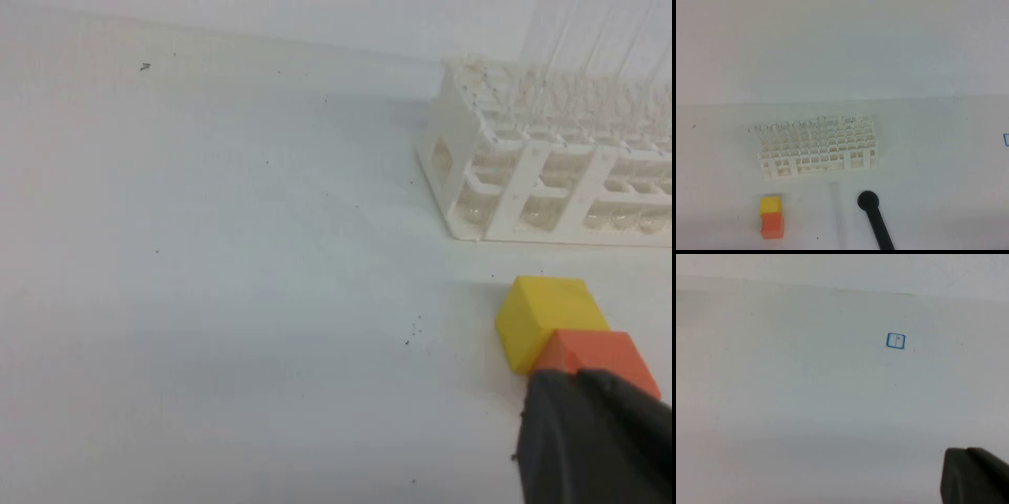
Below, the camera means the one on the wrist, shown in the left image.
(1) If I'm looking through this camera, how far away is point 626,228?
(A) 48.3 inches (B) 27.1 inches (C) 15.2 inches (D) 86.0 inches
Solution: (C)
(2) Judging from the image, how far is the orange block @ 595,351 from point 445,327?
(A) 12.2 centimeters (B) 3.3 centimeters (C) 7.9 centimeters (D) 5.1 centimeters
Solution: (C)
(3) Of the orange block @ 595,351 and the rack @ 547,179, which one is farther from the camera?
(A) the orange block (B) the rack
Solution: (B)
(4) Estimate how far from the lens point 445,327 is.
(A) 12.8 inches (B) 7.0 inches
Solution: (A)
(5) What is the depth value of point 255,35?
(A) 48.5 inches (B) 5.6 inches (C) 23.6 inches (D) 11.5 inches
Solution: (C)
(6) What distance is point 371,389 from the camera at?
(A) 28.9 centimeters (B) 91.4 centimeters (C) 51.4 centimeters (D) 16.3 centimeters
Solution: (A)
